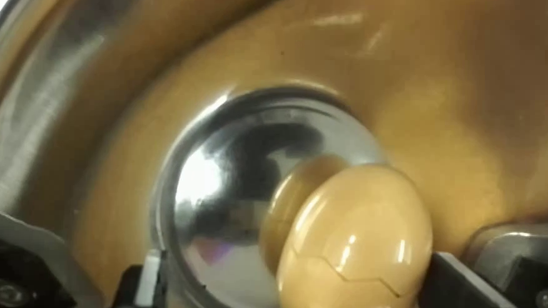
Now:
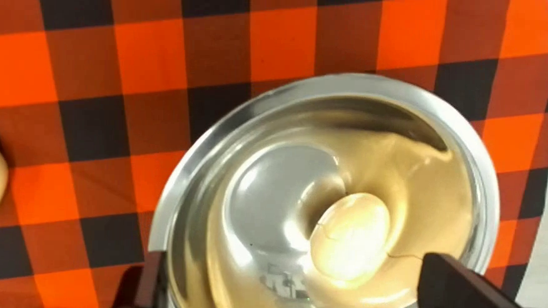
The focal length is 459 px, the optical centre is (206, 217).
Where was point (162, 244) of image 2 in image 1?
out of view
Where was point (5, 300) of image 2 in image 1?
out of view
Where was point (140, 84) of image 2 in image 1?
out of view
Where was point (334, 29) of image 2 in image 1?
out of view
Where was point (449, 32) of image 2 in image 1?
out of view
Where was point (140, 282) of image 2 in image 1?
on the gripper
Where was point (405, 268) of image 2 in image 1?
out of view
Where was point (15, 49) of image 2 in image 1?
out of view
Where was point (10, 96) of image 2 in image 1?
out of view
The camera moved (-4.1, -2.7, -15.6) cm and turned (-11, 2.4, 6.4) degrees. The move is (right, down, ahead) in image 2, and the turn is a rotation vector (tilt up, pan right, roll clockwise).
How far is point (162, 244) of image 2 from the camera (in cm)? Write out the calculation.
Match in image 1: out of view, so can't triangulate
Estimated depth ≈ 24.9 cm
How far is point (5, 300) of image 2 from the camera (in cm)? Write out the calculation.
Match in image 1: out of view, so can't triangulate
Estimated depth ≈ 33.9 cm
